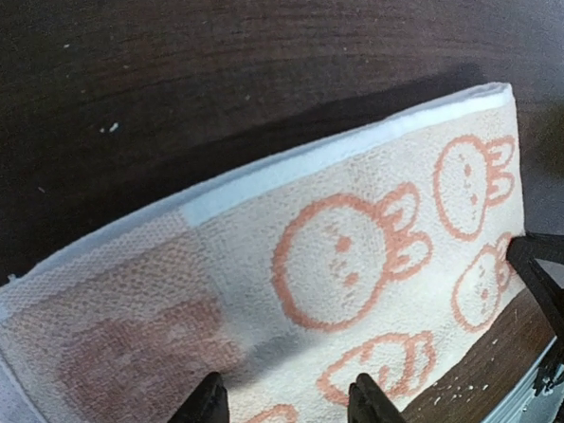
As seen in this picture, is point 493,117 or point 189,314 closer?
point 189,314

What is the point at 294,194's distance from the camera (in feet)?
0.313

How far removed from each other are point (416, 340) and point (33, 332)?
149 millimetres

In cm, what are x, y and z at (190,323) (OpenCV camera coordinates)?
(-2.7, 3.3, 8.8)

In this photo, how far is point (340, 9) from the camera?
0.347 feet

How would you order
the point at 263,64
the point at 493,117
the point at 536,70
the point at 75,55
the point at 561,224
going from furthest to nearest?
the point at 561,224 → the point at 536,70 → the point at 493,117 → the point at 263,64 → the point at 75,55

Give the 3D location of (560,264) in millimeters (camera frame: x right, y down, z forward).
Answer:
(169, 30, 140)

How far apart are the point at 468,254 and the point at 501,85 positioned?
9.1 cm

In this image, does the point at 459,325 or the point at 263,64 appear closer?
the point at 263,64

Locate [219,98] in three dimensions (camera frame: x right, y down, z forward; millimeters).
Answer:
(-20, -35, 94)

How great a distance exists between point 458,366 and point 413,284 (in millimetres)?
114

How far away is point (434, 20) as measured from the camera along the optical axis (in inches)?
4.93

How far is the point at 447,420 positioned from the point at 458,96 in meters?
0.234

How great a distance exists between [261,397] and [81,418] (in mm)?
64

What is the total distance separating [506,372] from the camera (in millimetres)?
225

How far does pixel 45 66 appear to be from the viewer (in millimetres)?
71

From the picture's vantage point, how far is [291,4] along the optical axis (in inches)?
3.86

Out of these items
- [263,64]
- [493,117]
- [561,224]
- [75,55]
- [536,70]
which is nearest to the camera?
[75,55]

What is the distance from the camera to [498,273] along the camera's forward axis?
0.154m

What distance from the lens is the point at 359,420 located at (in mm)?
79

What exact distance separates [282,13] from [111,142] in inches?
2.80

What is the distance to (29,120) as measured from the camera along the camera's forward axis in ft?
0.236

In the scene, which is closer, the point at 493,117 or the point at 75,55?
the point at 75,55
